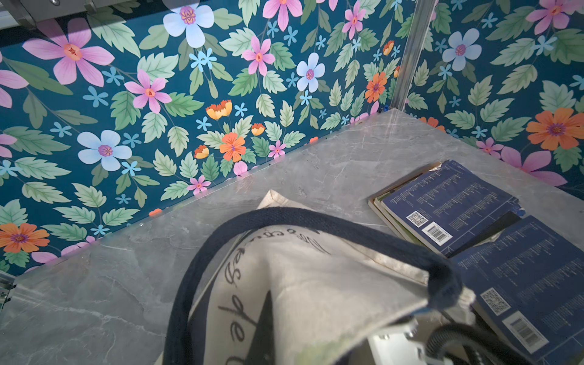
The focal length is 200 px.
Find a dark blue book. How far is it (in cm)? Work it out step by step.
Pixel: (449, 207)
Opposite edges: (431, 170), (474, 244)
Size in pixels = sqrt((474 - 431)^2 + (244 - 170)^2) = 86 px
Real size ≈ 15.4 cm
Depth = focal length * real size / size in pixels = 200 * 15.4 / 86 = 35.8 cm
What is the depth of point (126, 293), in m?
0.40
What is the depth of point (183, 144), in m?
0.49
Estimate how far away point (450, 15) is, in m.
0.52
